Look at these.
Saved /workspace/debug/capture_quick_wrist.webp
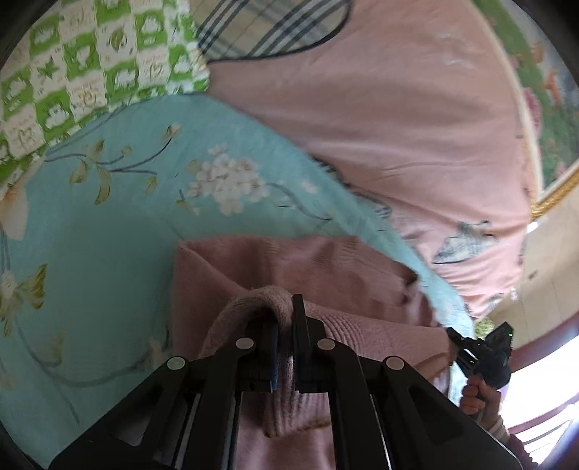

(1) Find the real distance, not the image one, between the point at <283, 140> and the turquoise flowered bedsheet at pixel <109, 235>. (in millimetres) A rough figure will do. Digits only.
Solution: 218
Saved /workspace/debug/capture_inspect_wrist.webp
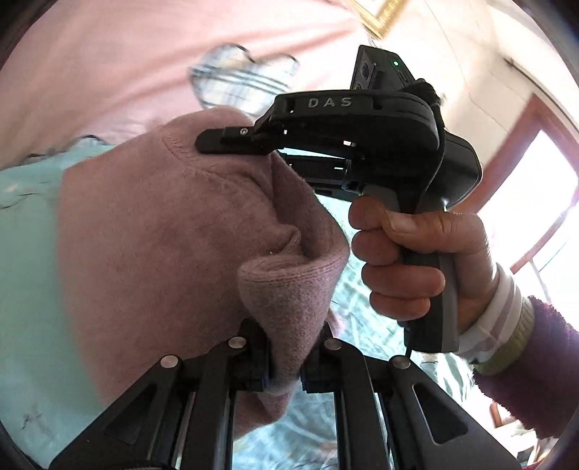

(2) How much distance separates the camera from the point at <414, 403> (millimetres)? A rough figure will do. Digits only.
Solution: 42
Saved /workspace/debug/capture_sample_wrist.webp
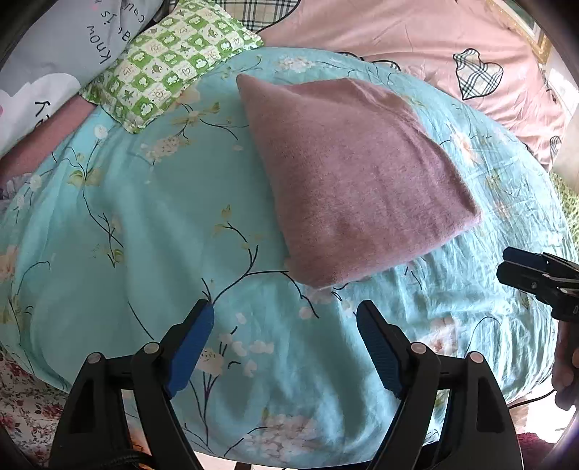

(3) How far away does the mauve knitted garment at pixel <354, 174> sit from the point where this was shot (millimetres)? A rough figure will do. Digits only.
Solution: 191
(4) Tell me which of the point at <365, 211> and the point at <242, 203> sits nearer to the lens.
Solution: point at <365, 211>
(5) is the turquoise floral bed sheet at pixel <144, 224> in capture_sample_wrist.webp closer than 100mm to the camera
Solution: no
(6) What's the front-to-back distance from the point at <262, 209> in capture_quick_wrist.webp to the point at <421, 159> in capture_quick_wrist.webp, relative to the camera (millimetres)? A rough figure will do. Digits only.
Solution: 48
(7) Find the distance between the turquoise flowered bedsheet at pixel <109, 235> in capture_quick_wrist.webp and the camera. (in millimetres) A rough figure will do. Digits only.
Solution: 124
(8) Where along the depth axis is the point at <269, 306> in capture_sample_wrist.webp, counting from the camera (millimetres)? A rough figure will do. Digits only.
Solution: 184
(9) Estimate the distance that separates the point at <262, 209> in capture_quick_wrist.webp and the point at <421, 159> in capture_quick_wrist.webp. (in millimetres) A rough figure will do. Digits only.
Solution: 234
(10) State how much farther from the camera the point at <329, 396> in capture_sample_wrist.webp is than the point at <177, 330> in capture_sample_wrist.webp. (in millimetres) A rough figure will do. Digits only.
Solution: 71
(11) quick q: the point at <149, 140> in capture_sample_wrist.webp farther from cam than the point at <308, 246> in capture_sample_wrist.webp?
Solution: yes
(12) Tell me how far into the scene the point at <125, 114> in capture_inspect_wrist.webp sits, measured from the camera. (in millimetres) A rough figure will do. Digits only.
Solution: 254
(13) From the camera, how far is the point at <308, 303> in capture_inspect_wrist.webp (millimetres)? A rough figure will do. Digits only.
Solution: 75
